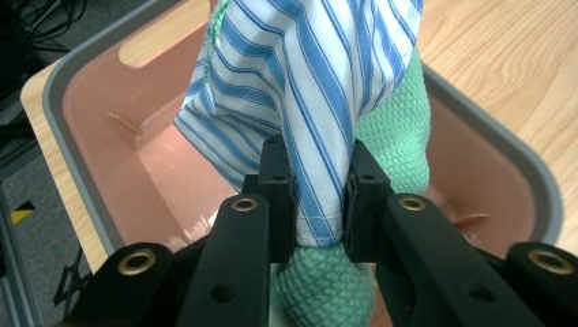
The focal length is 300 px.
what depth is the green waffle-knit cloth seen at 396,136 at approx. 10.6 cm
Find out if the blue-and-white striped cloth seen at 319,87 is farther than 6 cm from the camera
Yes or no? yes
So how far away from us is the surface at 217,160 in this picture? approx. 14.7 cm
